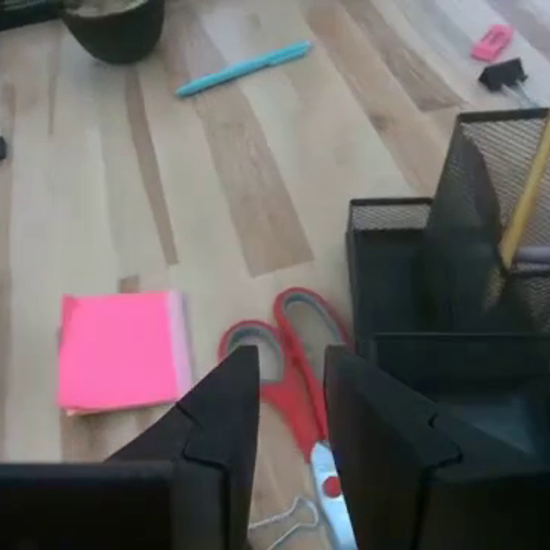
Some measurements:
How far is the teal pen at pixel (295, 51) laterally from where the fingertips are, in centimeters?
Answer: Close to 3.5 cm right.
What advance is still needed to bring the fingertips level with the teal pen at pixel (295, 51), in centimeters?
Answer: Still 41.6 cm.
Work out whether, in its camera frame, the gripper shifts up or down to point straight at the teal pen at pixel (295, 51).
Answer: Direction: up.
